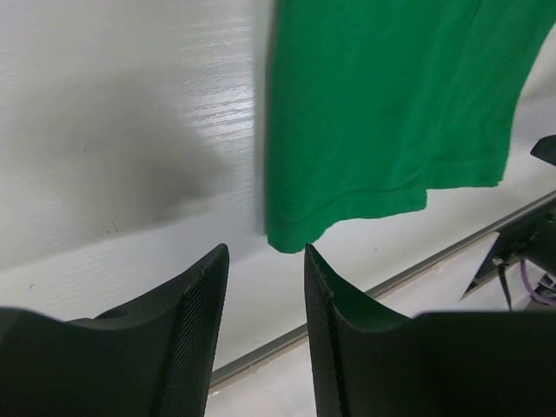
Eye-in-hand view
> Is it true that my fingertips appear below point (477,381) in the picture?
no
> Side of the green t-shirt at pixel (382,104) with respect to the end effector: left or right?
right
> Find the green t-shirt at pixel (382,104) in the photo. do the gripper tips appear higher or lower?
lower
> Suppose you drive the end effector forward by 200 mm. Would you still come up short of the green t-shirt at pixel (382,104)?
no
